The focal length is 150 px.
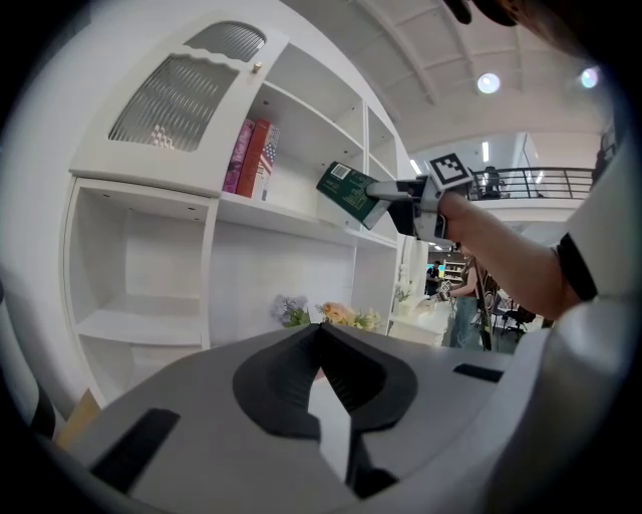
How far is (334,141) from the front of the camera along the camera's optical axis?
0.450 metres

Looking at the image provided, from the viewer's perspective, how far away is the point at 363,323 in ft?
1.375

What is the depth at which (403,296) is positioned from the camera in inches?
44.87

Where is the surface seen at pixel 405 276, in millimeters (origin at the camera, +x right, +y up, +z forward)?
(802, -213, 1283)

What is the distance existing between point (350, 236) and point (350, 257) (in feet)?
1.141

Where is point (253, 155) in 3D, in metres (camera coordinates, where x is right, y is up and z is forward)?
(-0.163, 0.244, 0.318)

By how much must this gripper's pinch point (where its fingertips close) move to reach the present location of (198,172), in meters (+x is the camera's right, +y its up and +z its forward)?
(-0.202, 0.185, 0.077)

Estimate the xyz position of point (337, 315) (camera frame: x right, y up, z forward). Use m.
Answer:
(0.051, -0.172, 0.400)

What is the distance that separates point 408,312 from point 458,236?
119.2 centimetres

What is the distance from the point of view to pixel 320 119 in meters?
0.361

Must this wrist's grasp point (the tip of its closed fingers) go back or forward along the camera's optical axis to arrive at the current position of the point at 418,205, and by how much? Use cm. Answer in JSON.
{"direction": "forward", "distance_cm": 12.1}

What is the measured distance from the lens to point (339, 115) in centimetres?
59.5

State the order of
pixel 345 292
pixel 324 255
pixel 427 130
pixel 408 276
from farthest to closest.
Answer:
1. pixel 427 130
2. pixel 408 276
3. pixel 345 292
4. pixel 324 255

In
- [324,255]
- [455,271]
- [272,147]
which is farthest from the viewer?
[455,271]

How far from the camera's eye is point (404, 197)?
0.231 m

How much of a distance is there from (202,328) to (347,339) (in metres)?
0.274

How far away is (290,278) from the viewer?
1.968 ft

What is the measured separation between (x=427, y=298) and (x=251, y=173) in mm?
1930

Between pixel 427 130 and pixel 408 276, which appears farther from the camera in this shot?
pixel 427 130

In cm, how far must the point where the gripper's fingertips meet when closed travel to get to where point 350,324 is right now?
33.7

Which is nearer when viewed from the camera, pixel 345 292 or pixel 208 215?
pixel 208 215

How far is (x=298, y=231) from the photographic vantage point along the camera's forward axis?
20.05 inches

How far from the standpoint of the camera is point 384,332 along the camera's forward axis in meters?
0.655

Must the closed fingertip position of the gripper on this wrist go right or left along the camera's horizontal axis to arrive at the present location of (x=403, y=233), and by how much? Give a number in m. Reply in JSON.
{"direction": "right", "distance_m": 0.175}

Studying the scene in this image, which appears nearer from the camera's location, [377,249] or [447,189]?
[447,189]

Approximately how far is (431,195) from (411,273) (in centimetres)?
171.4

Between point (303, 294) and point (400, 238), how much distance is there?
3.583 ft
